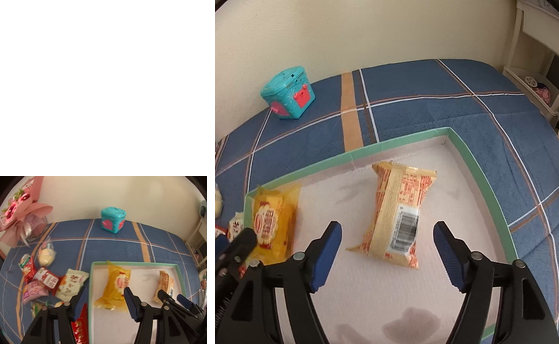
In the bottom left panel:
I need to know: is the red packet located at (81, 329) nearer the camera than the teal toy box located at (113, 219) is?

Yep

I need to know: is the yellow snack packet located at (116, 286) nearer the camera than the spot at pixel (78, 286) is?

Yep

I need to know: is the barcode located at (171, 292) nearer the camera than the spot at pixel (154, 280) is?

Yep

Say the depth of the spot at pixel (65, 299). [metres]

Approx. 0.158 m

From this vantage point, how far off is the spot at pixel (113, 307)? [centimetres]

Approx. 14.0 cm

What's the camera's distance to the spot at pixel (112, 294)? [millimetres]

Approx. 135 mm

